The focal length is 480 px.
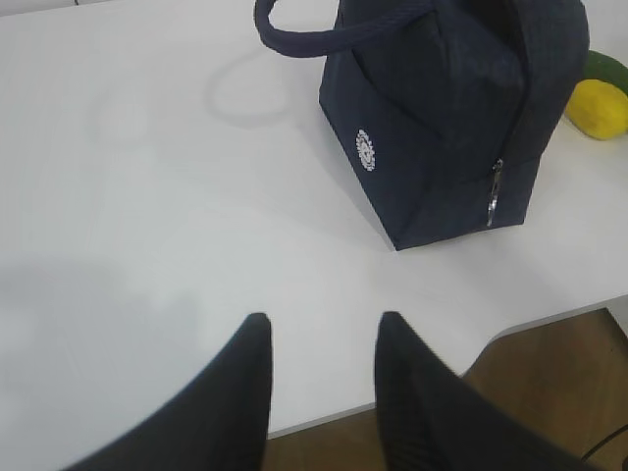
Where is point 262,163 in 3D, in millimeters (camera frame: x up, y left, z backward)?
(54, 50, -467)

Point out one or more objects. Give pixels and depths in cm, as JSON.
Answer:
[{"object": "bag", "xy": [442, 118], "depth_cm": 30.4}, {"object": "cucumber", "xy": [608, 67], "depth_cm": 49.0}, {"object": "lemon", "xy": [601, 109], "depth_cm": 47.2}]

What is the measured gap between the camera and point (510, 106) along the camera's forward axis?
0.977 ft

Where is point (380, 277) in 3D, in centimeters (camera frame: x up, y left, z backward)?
(-4.7, -5.4, -39.3)

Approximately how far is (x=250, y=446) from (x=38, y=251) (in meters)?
0.380

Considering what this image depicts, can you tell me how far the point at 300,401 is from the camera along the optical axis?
334mm

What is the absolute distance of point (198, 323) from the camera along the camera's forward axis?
1.206 ft

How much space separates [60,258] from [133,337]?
0.102 m

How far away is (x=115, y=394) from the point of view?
0.336 m

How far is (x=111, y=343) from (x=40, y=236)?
4.96 inches

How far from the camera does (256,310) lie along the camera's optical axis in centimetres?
37.4

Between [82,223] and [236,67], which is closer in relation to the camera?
[82,223]

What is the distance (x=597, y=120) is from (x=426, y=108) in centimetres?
26.4

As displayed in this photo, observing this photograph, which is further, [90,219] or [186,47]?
[186,47]

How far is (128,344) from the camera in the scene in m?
0.357

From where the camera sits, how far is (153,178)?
1.490 ft

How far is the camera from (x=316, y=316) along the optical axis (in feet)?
1.221

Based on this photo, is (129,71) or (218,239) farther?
(129,71)
